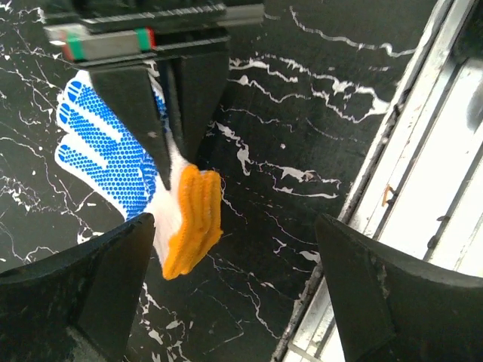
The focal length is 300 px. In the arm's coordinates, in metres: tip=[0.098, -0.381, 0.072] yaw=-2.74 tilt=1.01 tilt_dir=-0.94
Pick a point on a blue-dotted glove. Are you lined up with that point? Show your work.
Blue-dotted glove: pixel (98, 150)
Where the gripper would land if lowered straight down: (266, 218)
Gap right in the image ~ -0.148 m
Gap up in the image ~ 0.058 m
Image right, in the arm's axes = (cos(yaw), sin(yaw)) = (cos(-2.74), sin(-2.74)) = (-0.920, -0.391)
Image up, in the arm's axes = (-sin(yaw), cos(yaw)) = (0.391, -0.920)
Move = gap right * image right + gap up * image up = -0.148 * (-0.920, -0.391) + 0.058 * (0.391, -0.920) = (0.159, 0.005) m
New position = tip + move = (0.098, -0.381) + (0.159, 0.005) = (0.257, -0.376) m
Length of the move = sqrt(0.159**2 + 0.005**2) = 0.159 m
Lined up (within 0.02 m)? 0.159 >= 0.02, so no
